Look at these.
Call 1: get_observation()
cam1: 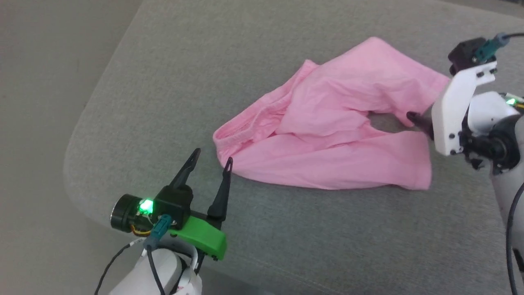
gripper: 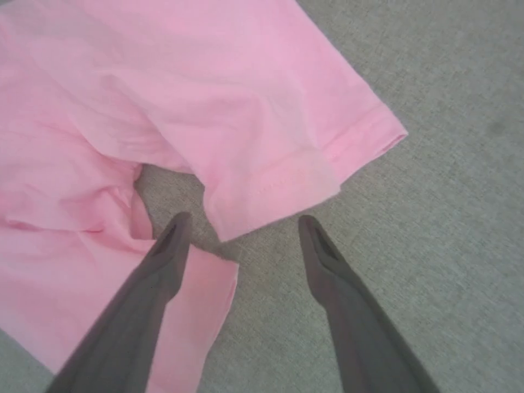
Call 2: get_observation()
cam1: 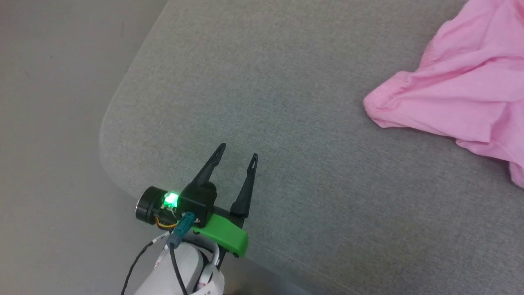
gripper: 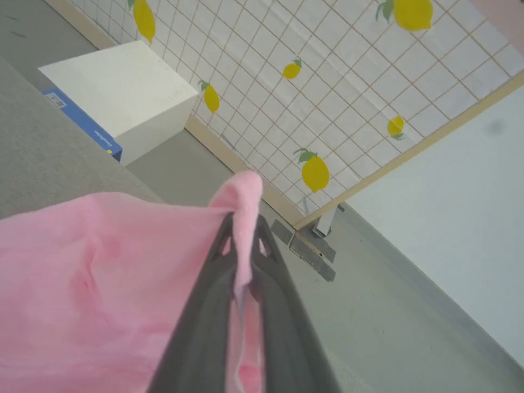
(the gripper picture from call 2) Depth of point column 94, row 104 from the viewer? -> 52.1 cm
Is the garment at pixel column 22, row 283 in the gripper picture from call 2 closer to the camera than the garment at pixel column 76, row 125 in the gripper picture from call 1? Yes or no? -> No
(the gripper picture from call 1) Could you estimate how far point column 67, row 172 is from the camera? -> 12.1 cm
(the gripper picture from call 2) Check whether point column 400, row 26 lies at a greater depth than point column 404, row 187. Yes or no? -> No
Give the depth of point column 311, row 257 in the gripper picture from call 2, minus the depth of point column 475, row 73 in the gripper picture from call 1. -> 69.0 cm
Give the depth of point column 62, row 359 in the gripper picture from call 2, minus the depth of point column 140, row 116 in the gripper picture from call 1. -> 2.7 cm
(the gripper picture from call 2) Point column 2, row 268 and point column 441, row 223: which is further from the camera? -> Point column 441, row 223
